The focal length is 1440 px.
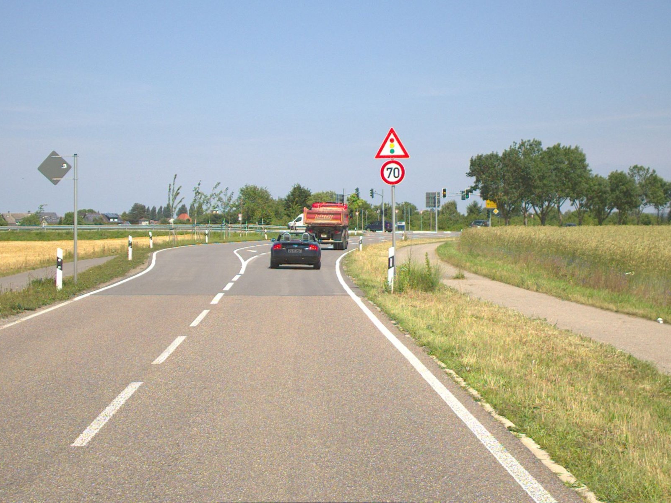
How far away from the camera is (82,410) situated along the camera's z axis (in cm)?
1157

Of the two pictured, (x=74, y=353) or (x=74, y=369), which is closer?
(x=74, y=369)

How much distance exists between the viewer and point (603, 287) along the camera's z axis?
120 ft

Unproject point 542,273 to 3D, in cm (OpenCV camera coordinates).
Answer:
(642, 68, 4461)

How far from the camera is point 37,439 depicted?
32.7 ft

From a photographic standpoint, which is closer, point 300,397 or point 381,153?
point 300,397

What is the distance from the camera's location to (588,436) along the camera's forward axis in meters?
10.4

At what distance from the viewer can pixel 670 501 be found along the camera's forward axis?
807 cm

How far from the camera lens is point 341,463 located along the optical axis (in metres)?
9.12

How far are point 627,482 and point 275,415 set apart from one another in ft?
11.9

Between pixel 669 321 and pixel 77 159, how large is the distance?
14.5 meters

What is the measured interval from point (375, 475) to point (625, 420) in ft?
10.8

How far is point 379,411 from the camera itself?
11.7 metres

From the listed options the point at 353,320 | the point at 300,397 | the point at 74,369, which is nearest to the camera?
the point at 300,397

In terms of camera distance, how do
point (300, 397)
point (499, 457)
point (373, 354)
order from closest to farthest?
point (499, 457), point (300, 397), point (373, 354)

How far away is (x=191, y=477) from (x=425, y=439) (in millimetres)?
2254

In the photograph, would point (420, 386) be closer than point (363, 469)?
No

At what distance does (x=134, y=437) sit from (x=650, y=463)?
11.7 feet

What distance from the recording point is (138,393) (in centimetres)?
1272

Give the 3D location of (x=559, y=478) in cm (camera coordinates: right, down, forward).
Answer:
(135, 136, 871)

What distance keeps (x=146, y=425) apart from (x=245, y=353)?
19.5 feet

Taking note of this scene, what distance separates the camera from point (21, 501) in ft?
26.0

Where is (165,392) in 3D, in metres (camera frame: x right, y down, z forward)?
(-1.50, 1.24, 12.70)
